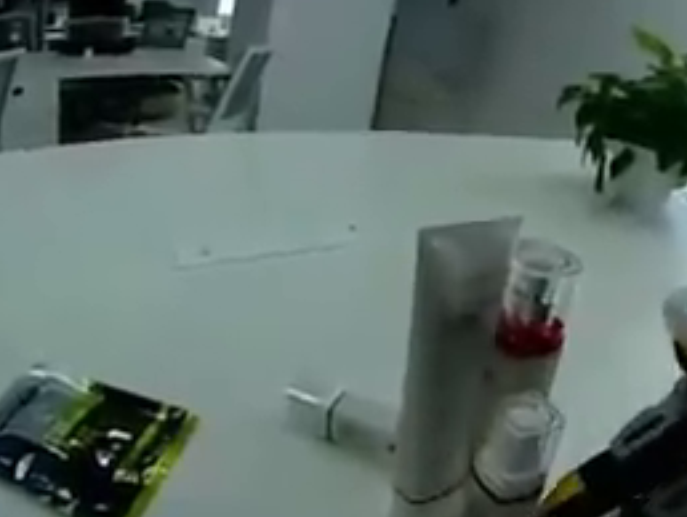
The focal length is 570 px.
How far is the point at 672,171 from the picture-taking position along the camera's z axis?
3.056 feet

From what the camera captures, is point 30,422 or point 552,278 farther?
point 30,422

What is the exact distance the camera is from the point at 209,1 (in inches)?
243.90

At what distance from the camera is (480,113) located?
11.337 ft

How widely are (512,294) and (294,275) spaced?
0.359 meters

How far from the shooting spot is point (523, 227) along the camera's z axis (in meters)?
0.815

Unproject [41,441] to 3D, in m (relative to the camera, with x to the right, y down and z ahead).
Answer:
(-0.215, 0.115, 0.331)

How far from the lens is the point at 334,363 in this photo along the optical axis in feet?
1.499

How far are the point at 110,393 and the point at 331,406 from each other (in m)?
0.169

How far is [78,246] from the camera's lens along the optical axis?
2.015 feet

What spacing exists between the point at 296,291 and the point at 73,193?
1.445 ft

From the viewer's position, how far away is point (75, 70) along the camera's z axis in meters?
2.247

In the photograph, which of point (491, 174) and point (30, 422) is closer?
point (30, 422)

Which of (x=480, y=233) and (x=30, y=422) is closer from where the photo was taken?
(x=480, y=233)

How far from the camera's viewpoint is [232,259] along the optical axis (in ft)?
2.030

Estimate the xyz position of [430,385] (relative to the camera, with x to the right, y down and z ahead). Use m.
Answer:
(0.039, 0.058, 0.255)

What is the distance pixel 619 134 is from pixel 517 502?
930 millimetres

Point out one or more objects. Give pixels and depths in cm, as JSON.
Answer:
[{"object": "worktop", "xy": [38, 262], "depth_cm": 56.8}]
